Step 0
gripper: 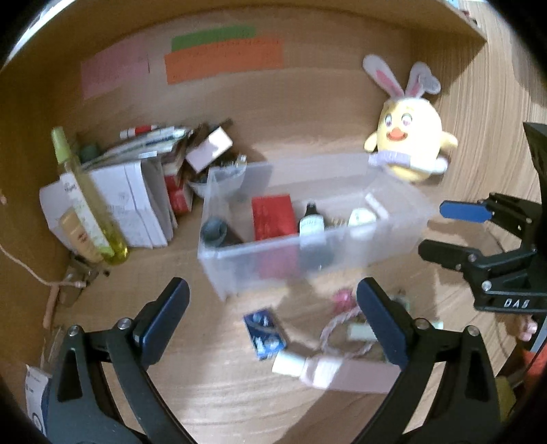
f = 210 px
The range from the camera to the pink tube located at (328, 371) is 0.137 metres.
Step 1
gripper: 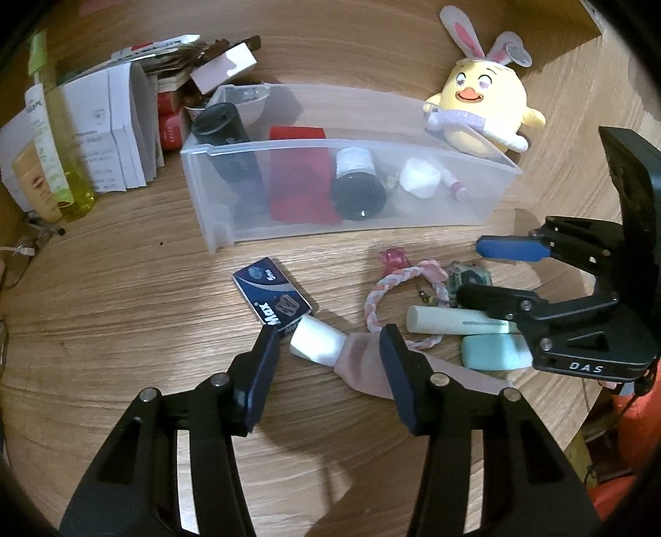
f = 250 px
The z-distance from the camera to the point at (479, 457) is 0.095 metres.
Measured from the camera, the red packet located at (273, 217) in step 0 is 0.275 metres away.
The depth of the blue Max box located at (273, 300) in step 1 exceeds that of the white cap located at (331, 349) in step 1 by 0.024 metres.
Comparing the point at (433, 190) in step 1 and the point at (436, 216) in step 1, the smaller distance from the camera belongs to the point at (433, 190) in step 1.
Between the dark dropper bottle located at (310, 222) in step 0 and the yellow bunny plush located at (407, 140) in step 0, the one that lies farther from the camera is the yellow bunny plush.
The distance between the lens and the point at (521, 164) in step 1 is 0.330 metres.
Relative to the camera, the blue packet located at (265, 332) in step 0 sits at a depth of 0.175 metres.
